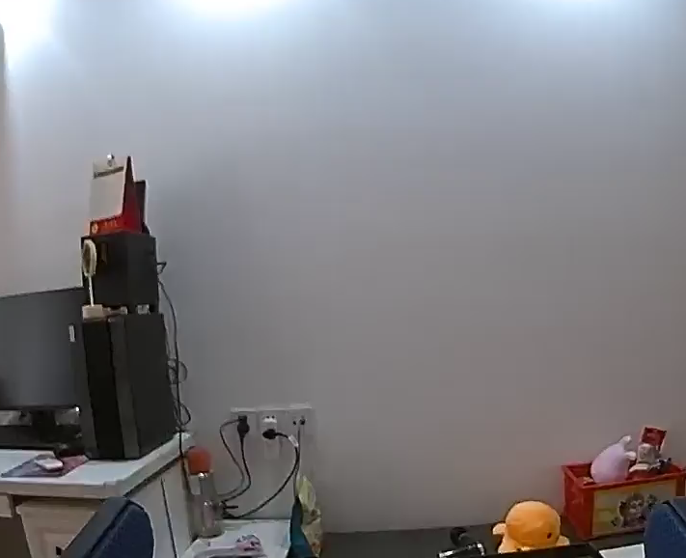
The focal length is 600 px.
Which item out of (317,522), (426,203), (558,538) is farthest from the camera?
(426,203)

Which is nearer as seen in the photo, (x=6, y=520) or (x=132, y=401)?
(x=132, y=401)

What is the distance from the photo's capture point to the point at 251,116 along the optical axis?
1768 mm

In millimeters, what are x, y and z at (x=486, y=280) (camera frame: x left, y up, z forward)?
(-411, -2, 1675)

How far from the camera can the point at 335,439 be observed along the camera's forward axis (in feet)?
5.534

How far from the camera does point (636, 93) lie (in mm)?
1667

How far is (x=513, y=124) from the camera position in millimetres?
1695

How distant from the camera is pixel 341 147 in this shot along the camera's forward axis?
173.6cm

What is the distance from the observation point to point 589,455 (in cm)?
162.0

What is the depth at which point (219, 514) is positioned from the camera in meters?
1.615

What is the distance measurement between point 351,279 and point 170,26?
1.055 metres

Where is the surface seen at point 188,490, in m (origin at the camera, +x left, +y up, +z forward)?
(0.446, -0.589, 1.571)

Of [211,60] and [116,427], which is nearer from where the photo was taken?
[116,427]

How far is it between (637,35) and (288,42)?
3.727 ft

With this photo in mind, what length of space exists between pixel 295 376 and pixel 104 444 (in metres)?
0.586

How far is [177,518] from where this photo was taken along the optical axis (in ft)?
4.849

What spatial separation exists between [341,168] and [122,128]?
0.739 m

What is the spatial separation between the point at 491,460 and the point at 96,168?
1418mm

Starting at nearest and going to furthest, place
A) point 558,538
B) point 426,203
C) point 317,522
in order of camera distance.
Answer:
point 558,538, point 317,522, point 426,203

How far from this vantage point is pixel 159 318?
5.336 ft

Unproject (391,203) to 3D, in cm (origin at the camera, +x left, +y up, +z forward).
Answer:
(-13.8, 22.0, 171.2)

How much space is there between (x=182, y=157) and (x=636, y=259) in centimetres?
142.0

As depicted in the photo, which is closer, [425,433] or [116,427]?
[116,427]
